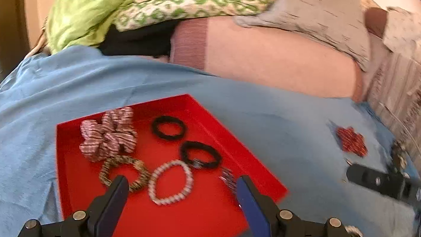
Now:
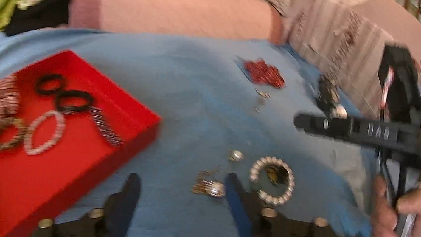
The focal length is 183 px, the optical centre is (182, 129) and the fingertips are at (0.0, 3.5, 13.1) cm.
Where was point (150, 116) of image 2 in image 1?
[279, 185]
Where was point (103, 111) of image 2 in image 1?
[230, 172]
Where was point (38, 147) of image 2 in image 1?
[164, 198]
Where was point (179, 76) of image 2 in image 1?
[288, 140]
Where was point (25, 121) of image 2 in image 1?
[145, 165]
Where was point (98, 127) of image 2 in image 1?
[231, 190]
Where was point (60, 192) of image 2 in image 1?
out of view
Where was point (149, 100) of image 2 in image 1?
[271, 167]
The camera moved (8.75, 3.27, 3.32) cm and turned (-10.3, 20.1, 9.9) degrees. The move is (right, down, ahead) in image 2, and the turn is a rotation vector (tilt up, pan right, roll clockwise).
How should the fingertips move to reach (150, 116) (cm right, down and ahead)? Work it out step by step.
In image 1: (279, 185)
Lens distortion: too large to triangulate
Depth by eye ≈ 20.4 cm
Right of the camera = (x − centre x) × depth / focal length = (150 − 182) × 20.4 / 183 = -3.6 cm
Down from the camera = (y − centre y) × depth / focal length = (116 − 129) × 20.4 / 183 = -1.4 cm
From the fingertips = (right, down, depth) − fingertips = (-3.6, -1.4, 20.4) − (0.0, 3.5, 13.1) = (-3.6, -4.9, 7.3) cm
Would closing now pinch that exact spot? no
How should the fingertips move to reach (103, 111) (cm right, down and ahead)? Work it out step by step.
In image 1: (230, 172)
Lens distortion: too large to triangulate
Depth by eye ≈ 22.8 cm
Right of the camera ≈ -10.6 cm
Down from the camera ≈ -2.3 cm
From the fingertips = (right, down, depth) − fingertips = (-10.6, -2.3, 22.8) − (0.0, 3.5, 13.1) = (-10.6, -5.8, 9.7) cm
Would closing now pinch that exact spot? no
